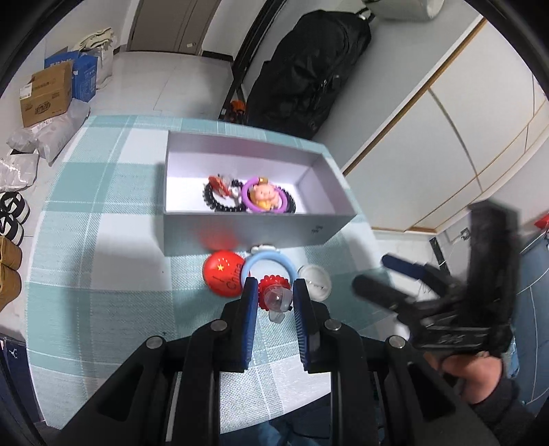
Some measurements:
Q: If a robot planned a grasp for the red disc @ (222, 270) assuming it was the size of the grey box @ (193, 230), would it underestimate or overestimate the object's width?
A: overestimate
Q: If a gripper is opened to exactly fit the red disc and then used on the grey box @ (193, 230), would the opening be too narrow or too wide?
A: too narrow
